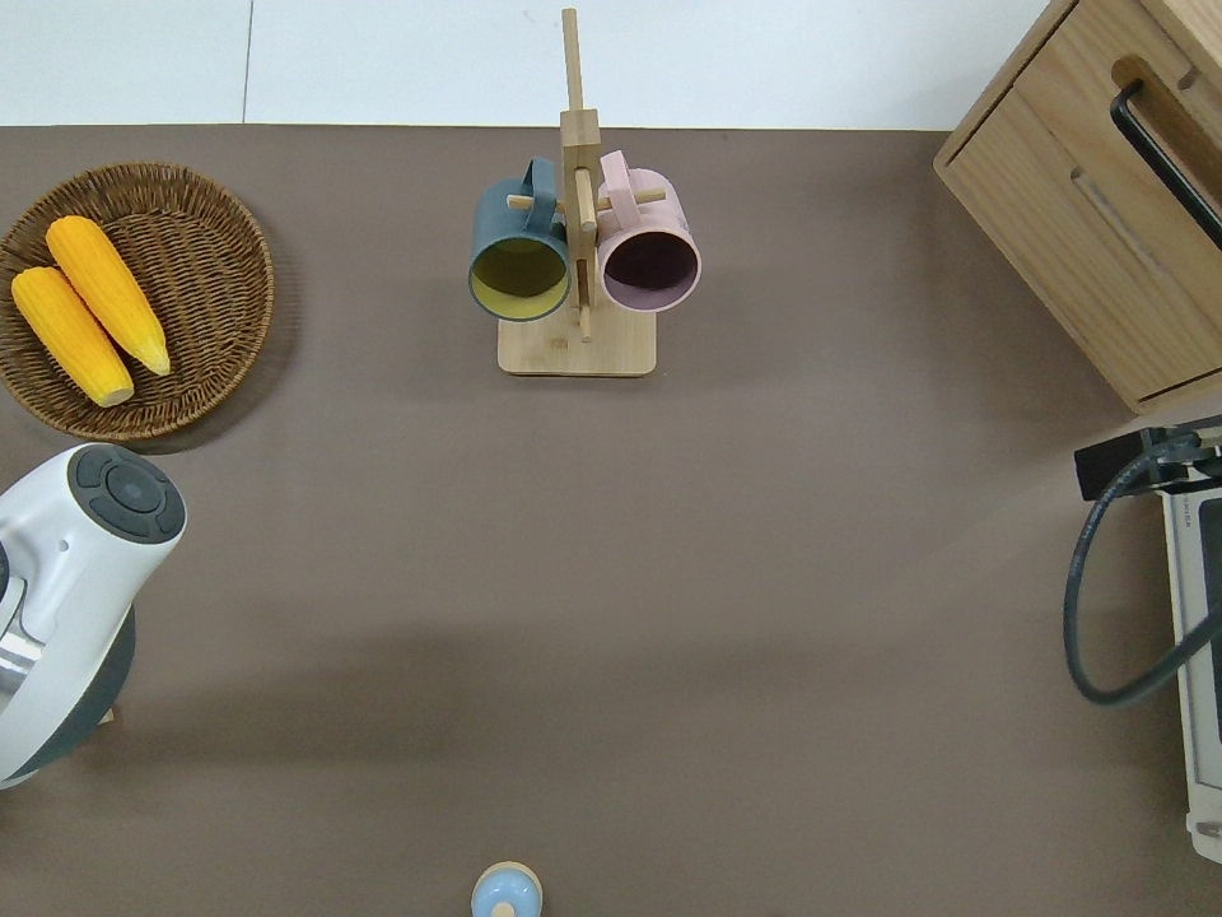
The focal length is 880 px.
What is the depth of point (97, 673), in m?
0.462
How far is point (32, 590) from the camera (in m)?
0.448
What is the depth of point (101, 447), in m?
0.494
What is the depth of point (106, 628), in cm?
47.0
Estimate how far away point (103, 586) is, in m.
0.465
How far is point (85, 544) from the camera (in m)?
0.459
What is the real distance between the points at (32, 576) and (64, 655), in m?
0.046
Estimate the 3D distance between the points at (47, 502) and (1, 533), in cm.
4.0
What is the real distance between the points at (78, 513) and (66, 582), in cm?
3.5
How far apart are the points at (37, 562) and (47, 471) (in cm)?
4.9
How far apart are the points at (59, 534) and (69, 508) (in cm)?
1.4
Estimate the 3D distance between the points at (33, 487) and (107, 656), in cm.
9.8
